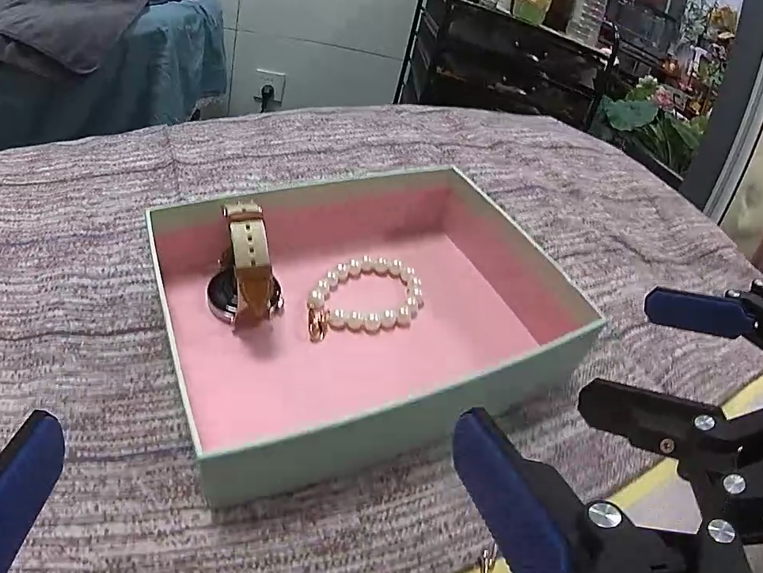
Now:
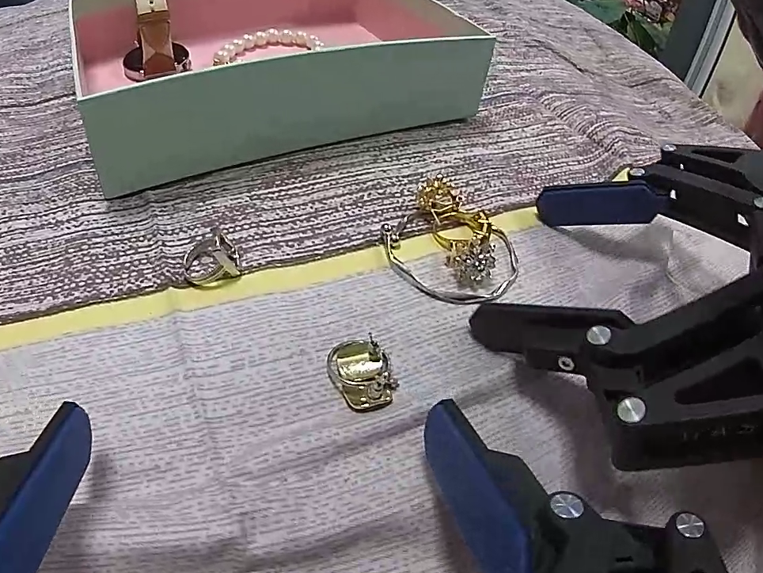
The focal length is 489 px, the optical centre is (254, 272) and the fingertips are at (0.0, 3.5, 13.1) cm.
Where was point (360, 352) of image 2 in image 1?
out of view
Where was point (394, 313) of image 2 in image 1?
out of view
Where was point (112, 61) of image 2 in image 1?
[195, 282]
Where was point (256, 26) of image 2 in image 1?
[347, 245]
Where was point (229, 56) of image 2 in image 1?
[323, 297]
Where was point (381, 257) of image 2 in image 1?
out of view
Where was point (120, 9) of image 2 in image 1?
[207, 225]
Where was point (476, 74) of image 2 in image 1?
[580, 355]
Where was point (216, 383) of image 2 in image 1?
out of view
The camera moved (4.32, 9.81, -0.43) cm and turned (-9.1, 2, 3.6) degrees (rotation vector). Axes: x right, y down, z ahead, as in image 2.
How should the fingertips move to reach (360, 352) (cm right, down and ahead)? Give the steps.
Match in image 1: out of view, so can't triangulate
Depth: about 14.6 cm
Right of the camera = (x - centre x) * depth / focal length = (360 - 254) * 14.6 / 489 = 3.2 cm
Down from the camera = (y - centre y) * depth / focal length = (352 - 272) * 14.6 / 489 = 2.4 cm
Offset = (right, down, depth) - fingertips = (3.2, 2.4, 14.6) - (0.0, 3.5, 13.1) = (3.2, -1.1, 1.5) cm
Would closing now pinch that exact spot? no
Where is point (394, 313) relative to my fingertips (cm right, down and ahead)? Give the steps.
Match in image 1: out of view, so can't triangulate
Depth: about 15.7 cm
Right of the camera = (x - centre x) * depth / focal length = (394 - 254) * 15.7 / 489 = 4.5 cm
Down from the camera = (y - centre y) * depth / focal length = (313 - 272) * 15.7 / 489 = 1.3 cm
Offset = (right, down, depth) - fingertips = (4.5, 1.3, 15.7) - (0.0, 3.5, 13.1) = (4.5, -2.2, 2.6) cm
Would closing now pinch that exact spot? no
